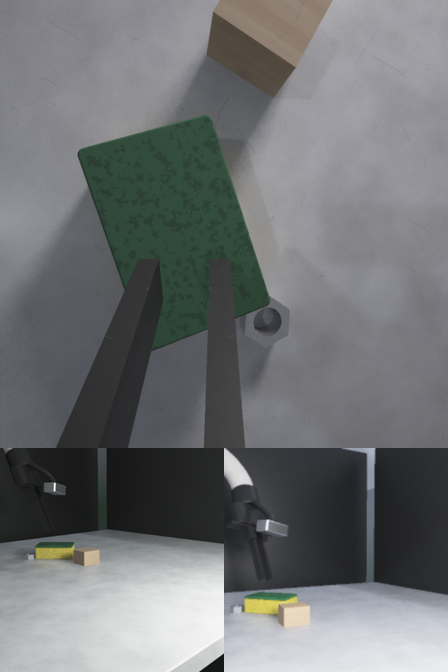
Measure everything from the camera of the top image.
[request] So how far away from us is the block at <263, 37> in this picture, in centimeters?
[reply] Close to 13.6 cm.
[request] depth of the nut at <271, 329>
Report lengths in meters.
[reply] Roughly 0.165 m.
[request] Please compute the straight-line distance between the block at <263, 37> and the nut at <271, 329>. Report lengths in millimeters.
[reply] It's about 156 mm.
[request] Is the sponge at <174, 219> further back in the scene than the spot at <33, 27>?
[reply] No.
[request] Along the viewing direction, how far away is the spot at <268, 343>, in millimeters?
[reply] About 158 mm.
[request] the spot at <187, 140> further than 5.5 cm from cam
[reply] Yes.
